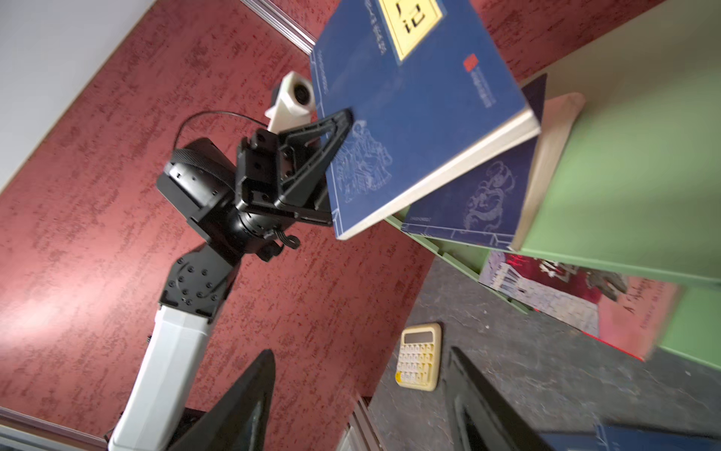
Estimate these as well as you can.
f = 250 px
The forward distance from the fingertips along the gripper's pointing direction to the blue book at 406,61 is 0.112 metres.
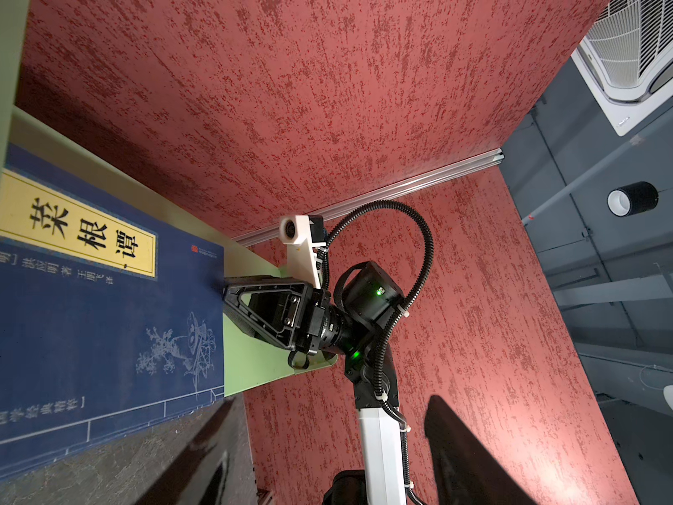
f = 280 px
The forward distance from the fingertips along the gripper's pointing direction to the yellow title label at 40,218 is 0.066 metres.
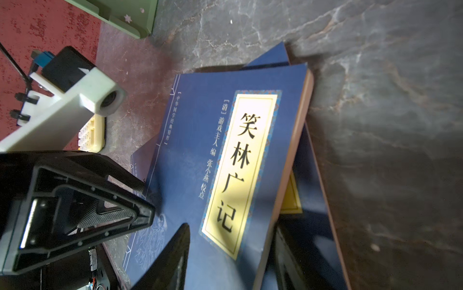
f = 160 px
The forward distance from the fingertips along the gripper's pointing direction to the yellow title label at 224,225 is 0.006 metres.
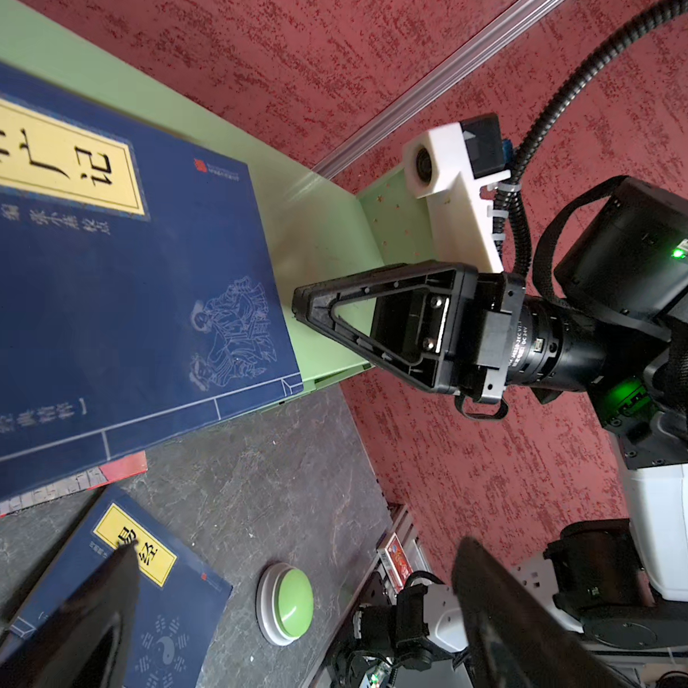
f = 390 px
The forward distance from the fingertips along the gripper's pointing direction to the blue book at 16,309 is 0.044 metres.
